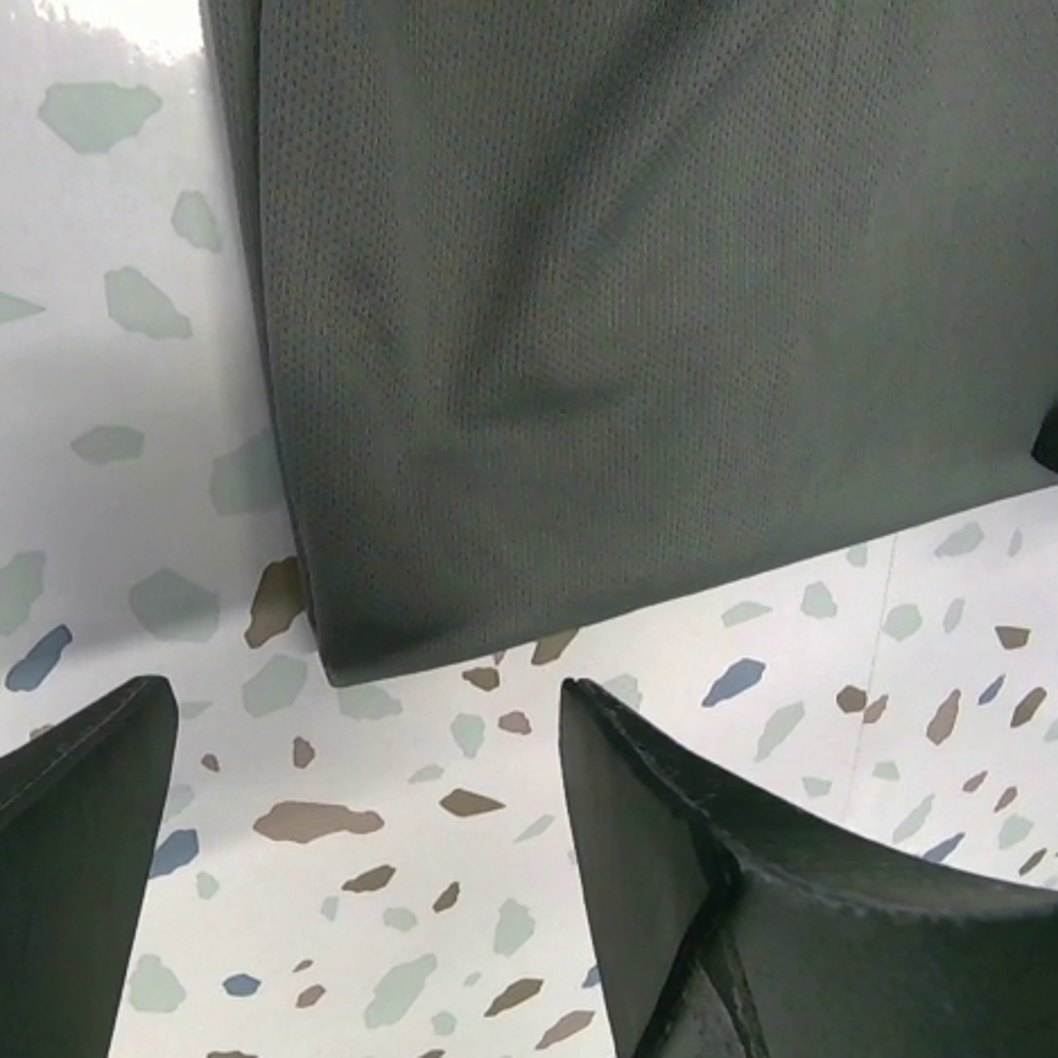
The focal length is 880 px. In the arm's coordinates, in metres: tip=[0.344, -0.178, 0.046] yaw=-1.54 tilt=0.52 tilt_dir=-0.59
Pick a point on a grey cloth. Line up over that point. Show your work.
Grey cloth: at (661, 299)
Where the gripper would land: (320, 612)
Offset right in the picture ≈ 0.074 m
Offset up in the picture ≈ 0.057 m
Picture right, in the arm's axes = (cos(yaw), sin(yaw)) = (cos(-1.54), sin(-1.54)) = (0.031, -1.000)
Picture up, in the arm's axes = (-sin(yaw), cos(yaw)) = (1.000, 0.031)
Move = offset right × picture right + offset up × picture up = 0.074 × (0.031, -1.000) + 0.057 × (1.000, 0.031) = (0.059, -0.072) m
Goal = tip + move = (0.344, -0.178) + (0.059, -0.072) = (0.403, -0.250) m
Length of the move = √(0.059² + (-0.072)²) = 0.093 m
Lined up before the move (within 0.02 m)? 0.093 ≥ 0.02, so no
